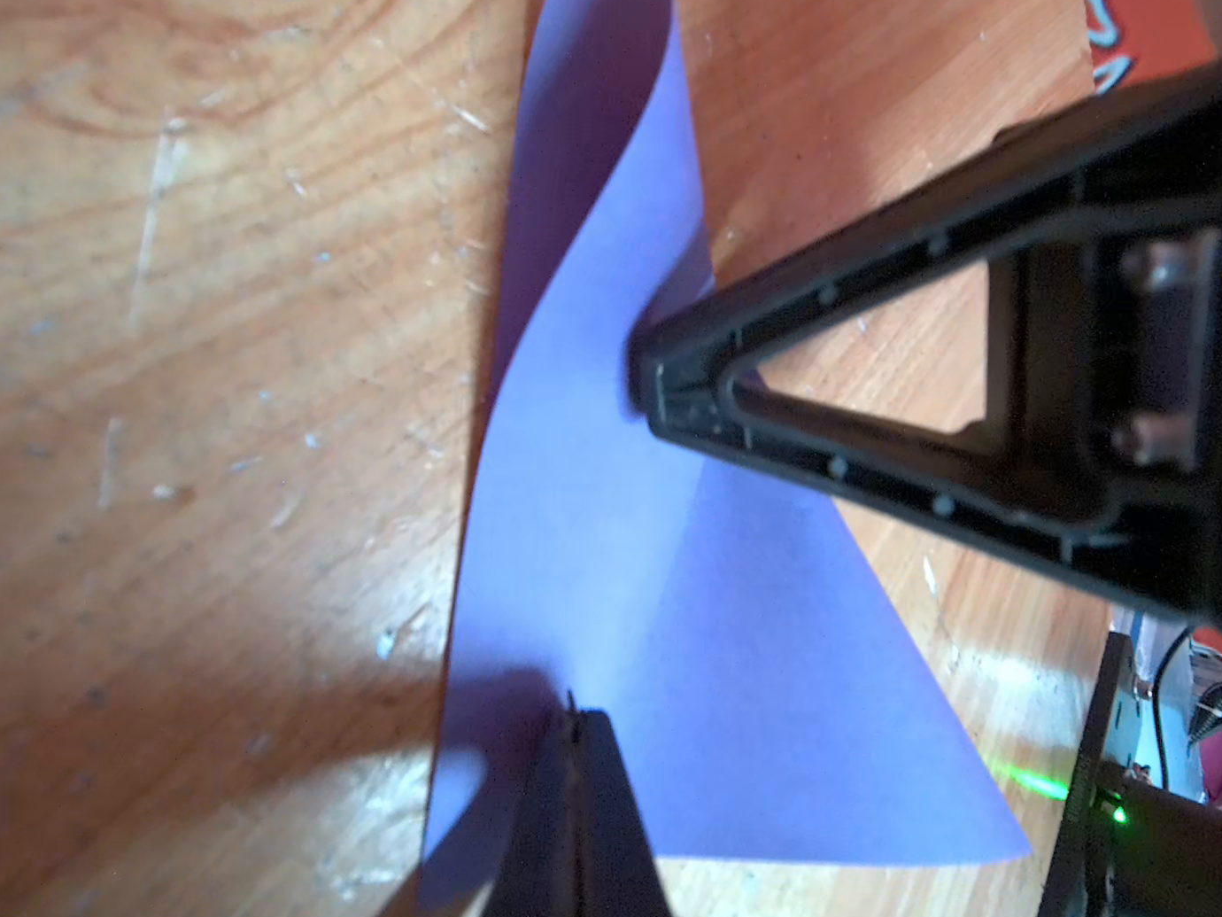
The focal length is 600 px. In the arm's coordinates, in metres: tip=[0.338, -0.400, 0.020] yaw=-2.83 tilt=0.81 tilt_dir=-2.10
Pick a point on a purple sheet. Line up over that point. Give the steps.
Purple sheet: pixel (635, 606)
Spot straight below the gripper: (563, 737)
Offset right in the image ≈ 0.016 m
Offset up in the image ≈ 0.017 m
Image right, in the arm's axes = (cos(yaw), sin(yaw)) = (cos(-2.83), sin(-2.83)) = (-0.952, -0.307)
Image up, in the arm's axes = (-sin(yaw), cos(yaw)) = (0.307, -0.952)
Move = offset right × image right + offset up × image up = 0.016 × (-0.952, -0.307) + 0.017 × (0.307, -0.952) = (-0.010, -0.021) m
Target = tip + move = (0.338, -0.400) + (-0.010, -0.021) = (0.328, -0.421) m
Distance to move = √((-0.010)² + (-0.021)²) = 0.023 m
Lined up before the move (within 0.02 m)? 0.023 ≥ 0.02, so no
